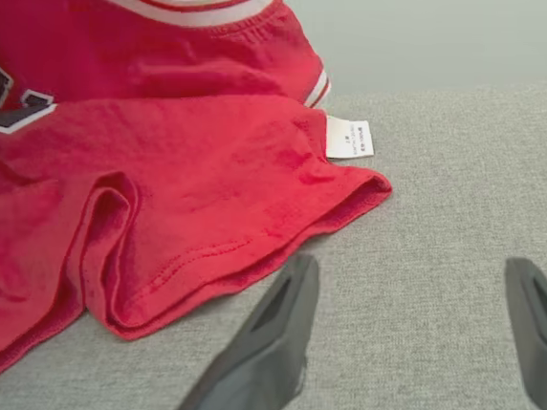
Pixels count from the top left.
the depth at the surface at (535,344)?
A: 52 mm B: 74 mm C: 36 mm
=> B: 74 mm
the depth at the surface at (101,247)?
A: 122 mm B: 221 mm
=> B: 221 mm
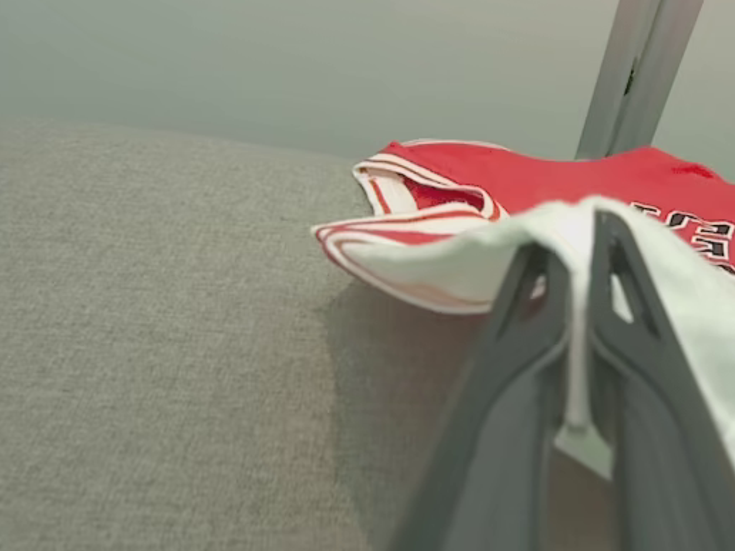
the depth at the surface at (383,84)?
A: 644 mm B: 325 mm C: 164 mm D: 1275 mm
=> A: 644 mm
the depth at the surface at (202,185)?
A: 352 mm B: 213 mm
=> A: 352 mm
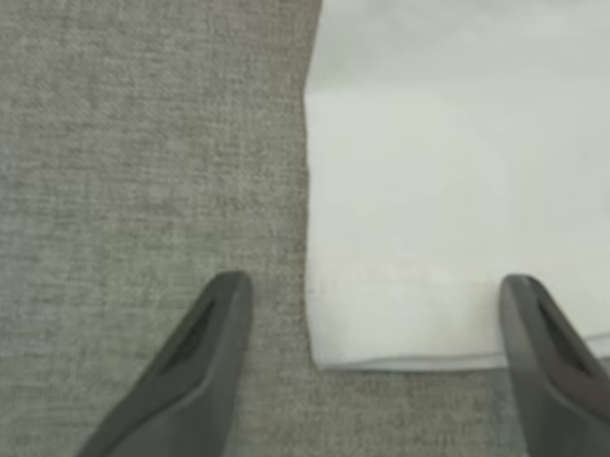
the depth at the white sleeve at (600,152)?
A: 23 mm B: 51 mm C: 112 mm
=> C: 112 mm
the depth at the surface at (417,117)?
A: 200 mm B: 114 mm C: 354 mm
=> B: 114 mm
